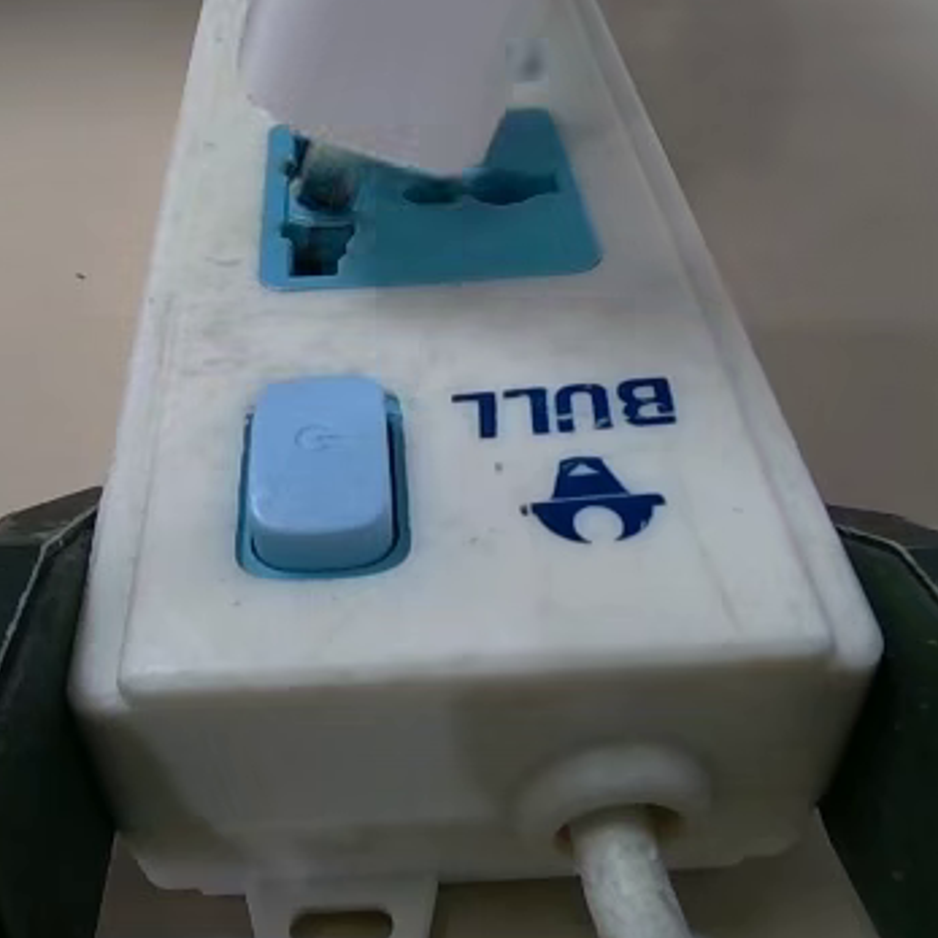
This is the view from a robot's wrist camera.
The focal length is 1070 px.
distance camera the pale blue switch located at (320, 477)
Roughly 7.7cm.
